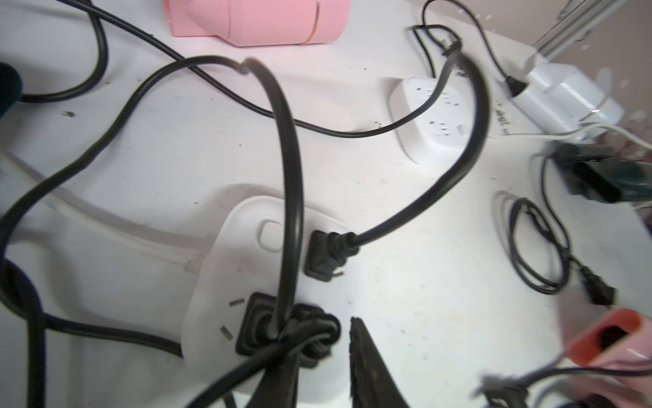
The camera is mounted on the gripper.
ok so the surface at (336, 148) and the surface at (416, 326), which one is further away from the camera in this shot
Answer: the surface at (336, 148)
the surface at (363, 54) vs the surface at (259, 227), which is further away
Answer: The surface at (363, 54) is further away.
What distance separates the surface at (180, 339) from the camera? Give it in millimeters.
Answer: About 131 mm.
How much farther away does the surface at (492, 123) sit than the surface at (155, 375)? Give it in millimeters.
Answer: My estimate is 224 mm.
